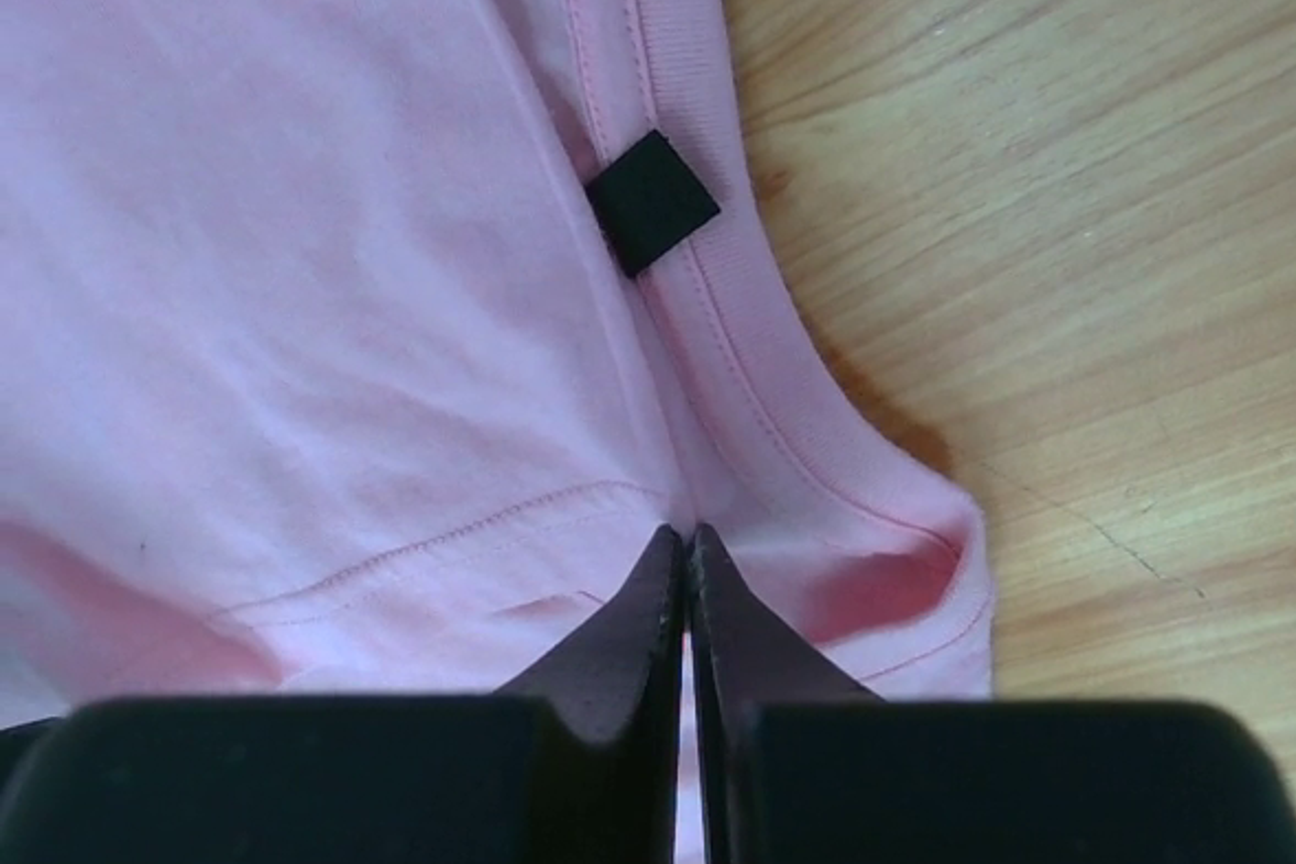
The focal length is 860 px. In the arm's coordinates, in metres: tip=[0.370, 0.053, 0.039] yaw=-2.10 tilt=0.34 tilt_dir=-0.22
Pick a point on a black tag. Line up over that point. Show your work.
Black tag: at (652, 203)
Where the gripper would land: (697, 504)
Error right in the image: about -0.007 m
Error up in the image: about 0.057 m
Image right, in the arm's axes = (cos(yaw), sin(yaw)) = (cos(-2.10), sin(-2.10)) = (-0.505, -0.863)
Image up, in the arm's axes = (-sin(yaw), cos(yaw)) = (0.863, -0.505)
Move = error right * image right + error up * image up = -0.007 * (-0.505, -0.863) + 0.057 * (0.863, -0.505) = (0.053, -0.023) m
Goal = tip + move = (0.370, 0.053) + (0.053, -0.023) = (0.423, 0.030) m
Length of the move = sqrt(0.053^2 + (-0.023)^2) = 0.058 m
Already lined up (within 0.02 m)? 0.058 >= 0.02, so no
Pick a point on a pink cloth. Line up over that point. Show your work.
Pink cloth: at (355, 418)
Where the gripper would land: (697, 504)
Error right in the image: about -0.065 m
Error up in the image: about 0.014 m
Image right, in the arm's axes = (cos(yaw), sin(yaw)) = (cos(-2.10), sin(-2.10)) = (-0.505, -0.863)
Image up, in the arm's axes = (-sin(yaw), cos(yaw)) = (0.863, -0.505)
Move = error right * image right + error up * image up = -0.065 * (-0.505, -0.863) + 0.014 * (0.863, -0.505) = (0.045, 0.049) m
Goal = tip + move = (0.370, 0.053) + (0.045, 0.049) = (0.415, 0.102) m
Length of the move = sqrt(0.045^2 + 0.049^2) = 0.067 m
Already lined up (within 0.02 m)? 0.067 >= 0.02, so no
